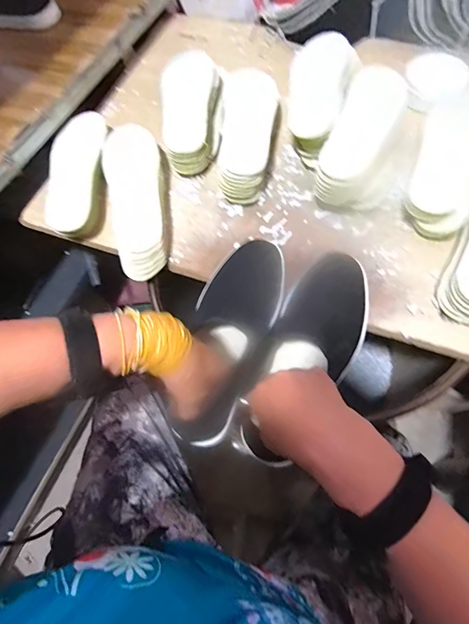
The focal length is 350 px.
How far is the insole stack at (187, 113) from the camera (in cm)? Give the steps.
Opposite edges: (190, 51), (190, 177)
Physical size ≈ 21.0 cm
Apparent size = 177 - 51 = 126 px
Distance = focal length × physical size / apparent size = 350 × 21.0 / 126 = 58.3 cm
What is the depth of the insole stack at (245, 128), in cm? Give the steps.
Opposite edges: (255, 69), (241, 205)
Physical size ≈ 22.4 cm
Apparent size = √((255 - 241)² + (205 - 69)²) = 137 px
Distance = focal length × physical size / apparent size = 350 × 22.4 / 137 = 57.2 cm
